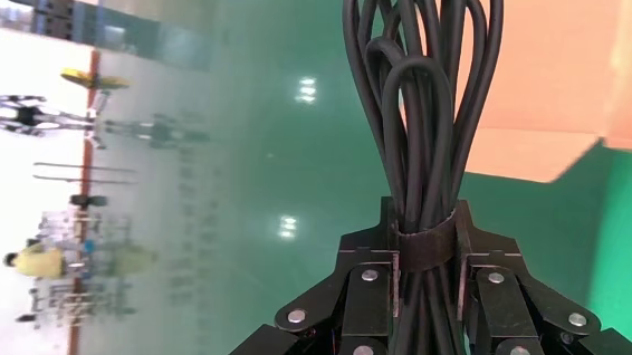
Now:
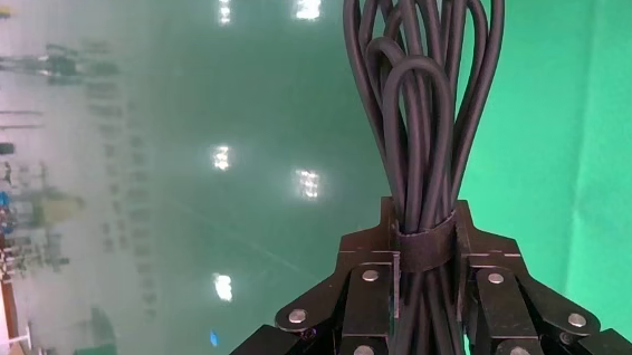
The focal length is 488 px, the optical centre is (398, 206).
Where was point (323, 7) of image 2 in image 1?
hidden
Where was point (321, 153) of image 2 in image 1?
hidden
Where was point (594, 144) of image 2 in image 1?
out of view
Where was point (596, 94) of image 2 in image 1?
out of view
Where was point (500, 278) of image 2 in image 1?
on the gripper
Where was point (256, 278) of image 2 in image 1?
out of view
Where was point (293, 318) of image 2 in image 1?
on the gripper
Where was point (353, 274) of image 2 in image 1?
on the gripper
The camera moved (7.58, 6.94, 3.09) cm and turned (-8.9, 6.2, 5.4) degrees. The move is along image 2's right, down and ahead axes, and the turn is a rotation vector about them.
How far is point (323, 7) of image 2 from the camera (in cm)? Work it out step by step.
In image 1: hidden, so can't triangulate
Depth by eye ≈ 46.9 cm
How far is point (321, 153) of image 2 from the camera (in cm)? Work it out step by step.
In image 1: hidden, so can't triangulate
Depth by eye ≈ 51.2 cm
